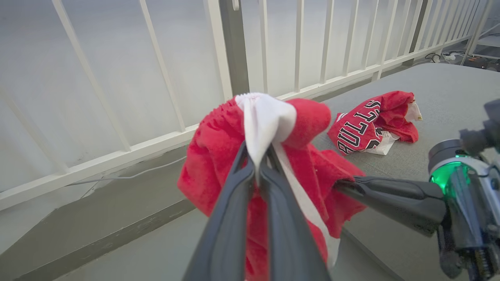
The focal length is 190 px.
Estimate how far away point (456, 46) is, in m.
1.830
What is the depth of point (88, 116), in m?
0.757
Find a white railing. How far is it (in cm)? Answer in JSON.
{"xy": [452, 15], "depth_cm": 154.3}
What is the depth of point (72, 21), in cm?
60.2
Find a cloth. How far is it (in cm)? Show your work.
Location: (365, 131)
Edges: (335, 145), (418, 109)
Size in the image = √((418 - 335)² + (145 - 109)²) = 90 px
True size ≈ 19.8 cm
Distance from the camera = focal length · true size / size in the image = 190 · 19.8 / 90 = 41.8 cm
